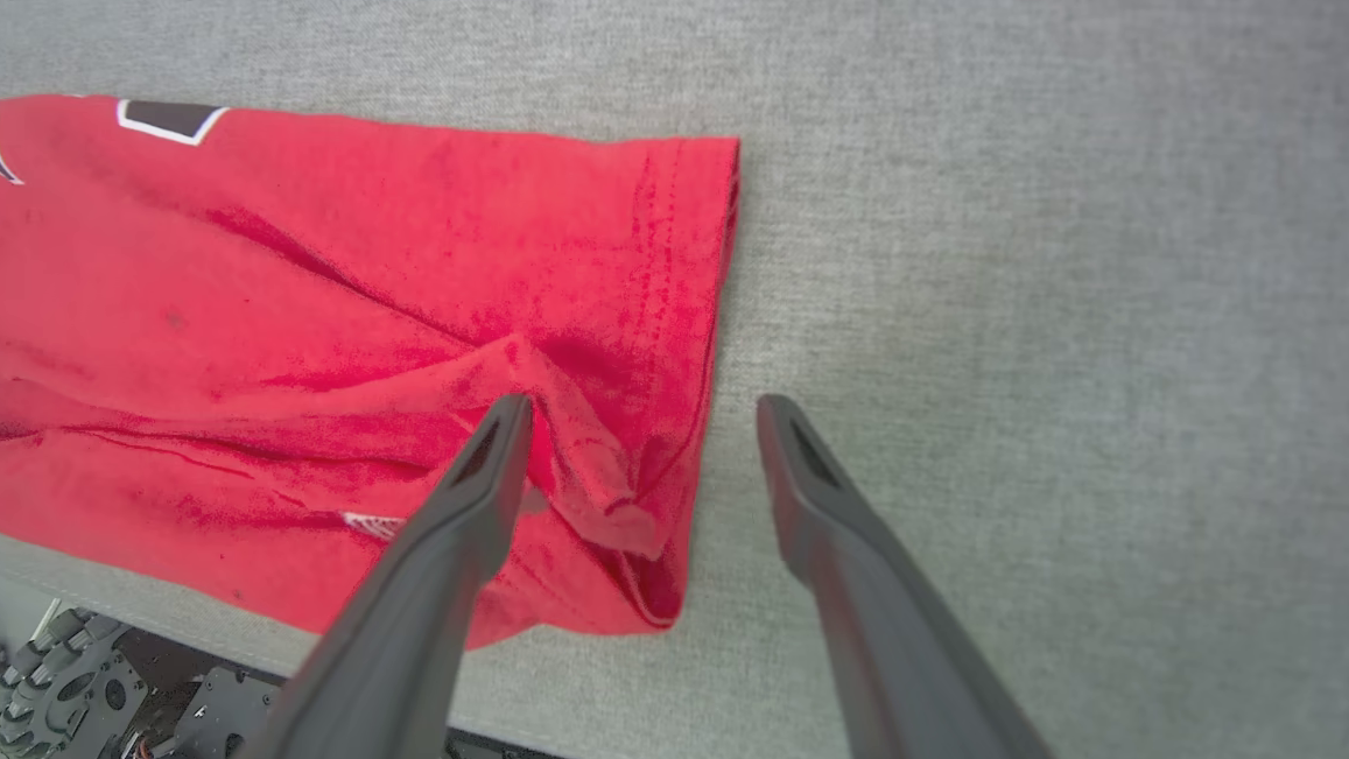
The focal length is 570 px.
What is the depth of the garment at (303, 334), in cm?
16.3
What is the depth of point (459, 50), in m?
0.15
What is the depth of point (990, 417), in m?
0.12
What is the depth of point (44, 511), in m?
0.18
